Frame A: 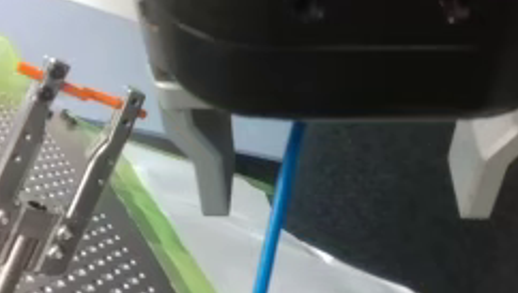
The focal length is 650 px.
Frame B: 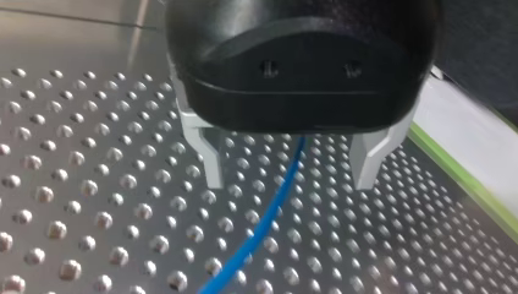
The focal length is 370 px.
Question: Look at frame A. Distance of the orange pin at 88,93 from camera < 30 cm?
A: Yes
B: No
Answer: A: Yes

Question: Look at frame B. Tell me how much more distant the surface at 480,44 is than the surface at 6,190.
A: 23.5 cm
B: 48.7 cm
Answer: B: 48.7 cm

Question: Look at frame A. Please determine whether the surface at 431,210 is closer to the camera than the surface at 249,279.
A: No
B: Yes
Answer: A: No

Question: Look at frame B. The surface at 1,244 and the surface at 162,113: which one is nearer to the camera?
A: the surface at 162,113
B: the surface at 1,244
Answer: B: the surface at 1,244

